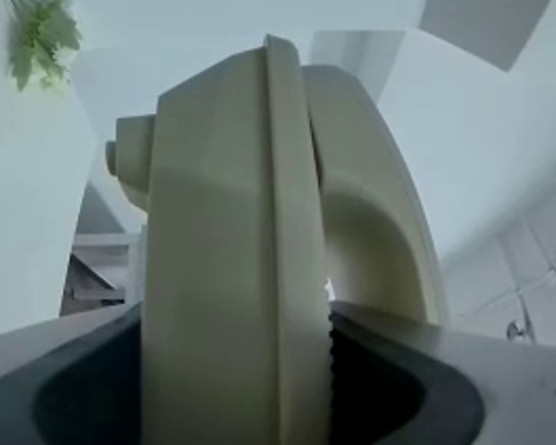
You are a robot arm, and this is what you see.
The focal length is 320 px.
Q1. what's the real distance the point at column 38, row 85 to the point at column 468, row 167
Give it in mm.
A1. 1360

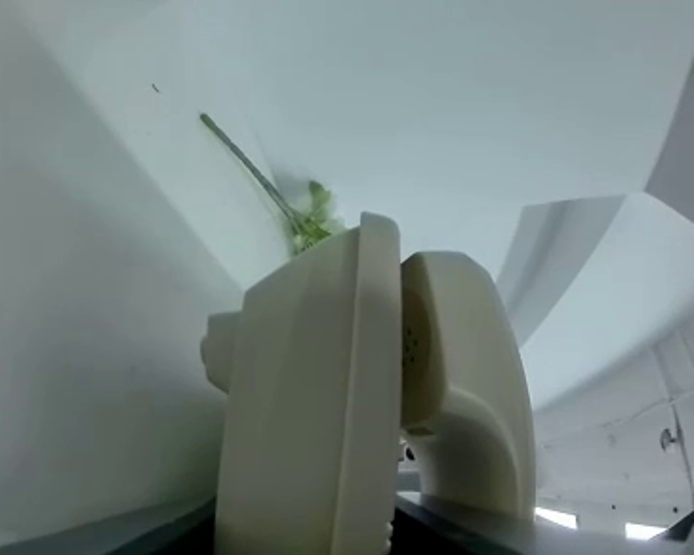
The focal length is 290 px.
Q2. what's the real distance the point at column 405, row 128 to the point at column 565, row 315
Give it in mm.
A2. 875

